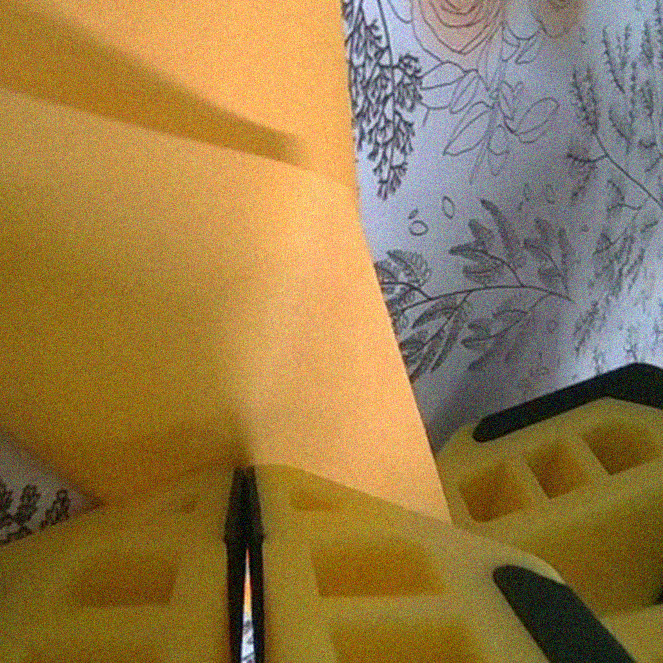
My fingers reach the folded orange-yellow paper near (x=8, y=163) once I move 0.9 inches to the left, 2.0 inches up and 0.3 inches back.
